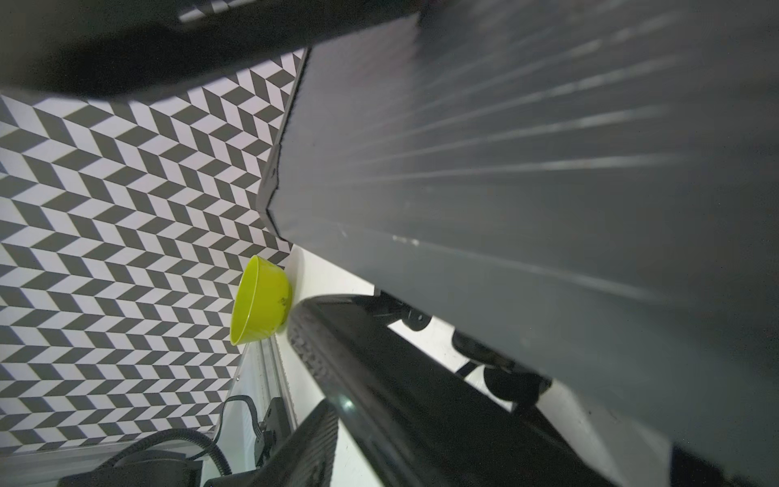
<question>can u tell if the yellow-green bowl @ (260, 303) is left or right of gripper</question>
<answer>left</answer>
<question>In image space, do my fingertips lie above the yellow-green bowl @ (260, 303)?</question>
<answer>no</answer>
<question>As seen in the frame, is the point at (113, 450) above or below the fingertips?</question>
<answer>below</answer>
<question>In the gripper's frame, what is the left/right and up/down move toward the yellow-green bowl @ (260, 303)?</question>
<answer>17.5 centimeters left and 11.7 centimeters down</answer>
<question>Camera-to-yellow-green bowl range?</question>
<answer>33.7 centimeters</answer>
